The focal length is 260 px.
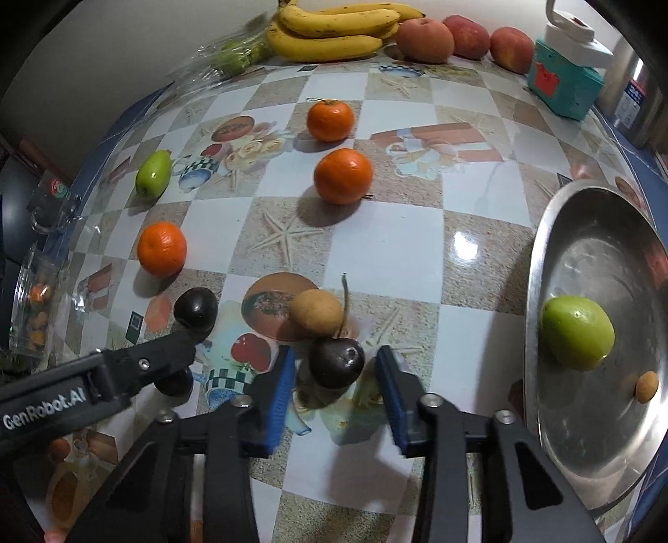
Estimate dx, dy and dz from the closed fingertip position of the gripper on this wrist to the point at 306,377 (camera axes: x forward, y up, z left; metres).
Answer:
(0.003, -0.012, 0.015)

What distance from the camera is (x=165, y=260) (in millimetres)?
148

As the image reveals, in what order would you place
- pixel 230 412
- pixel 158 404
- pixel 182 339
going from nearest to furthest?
pixel 230 412 → pixel 182 339 → pixel 158 404

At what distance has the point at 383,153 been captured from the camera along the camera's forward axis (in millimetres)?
168

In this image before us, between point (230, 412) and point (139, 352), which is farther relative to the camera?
point (139, 352)

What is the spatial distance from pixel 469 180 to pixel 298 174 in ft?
0.404

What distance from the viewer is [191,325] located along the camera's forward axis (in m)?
0.134

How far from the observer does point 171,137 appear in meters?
0.243

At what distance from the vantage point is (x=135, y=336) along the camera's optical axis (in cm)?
16.0

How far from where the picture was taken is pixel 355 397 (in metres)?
0.124

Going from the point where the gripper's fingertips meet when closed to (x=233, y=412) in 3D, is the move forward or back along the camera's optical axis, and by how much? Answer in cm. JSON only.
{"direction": "back", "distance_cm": 6.1}

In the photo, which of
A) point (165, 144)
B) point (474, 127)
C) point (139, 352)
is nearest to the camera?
point (139, 352)

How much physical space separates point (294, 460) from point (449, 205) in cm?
17.9

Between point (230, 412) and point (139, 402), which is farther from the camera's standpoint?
point (139, 402)

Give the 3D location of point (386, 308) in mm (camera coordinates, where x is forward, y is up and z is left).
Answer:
(136, -11, -29)

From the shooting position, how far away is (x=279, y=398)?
0.083m

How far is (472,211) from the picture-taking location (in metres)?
0.143

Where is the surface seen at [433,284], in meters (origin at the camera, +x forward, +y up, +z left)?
(0.134, 0.002, -0.056)

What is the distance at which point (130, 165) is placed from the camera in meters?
0.252

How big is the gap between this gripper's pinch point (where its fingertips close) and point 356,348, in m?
0.017

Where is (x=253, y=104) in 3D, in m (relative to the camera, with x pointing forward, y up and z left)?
(0.222, 0.203, 0.088)

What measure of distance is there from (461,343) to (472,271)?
0.043 meters

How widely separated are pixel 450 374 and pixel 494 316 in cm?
4.1

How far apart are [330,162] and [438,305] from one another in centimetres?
10.1

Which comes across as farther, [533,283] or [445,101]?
[445,101]

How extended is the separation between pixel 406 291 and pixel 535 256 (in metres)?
0.074

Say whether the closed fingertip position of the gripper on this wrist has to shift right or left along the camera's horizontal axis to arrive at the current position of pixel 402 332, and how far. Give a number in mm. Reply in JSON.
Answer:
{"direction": "right", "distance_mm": 36}
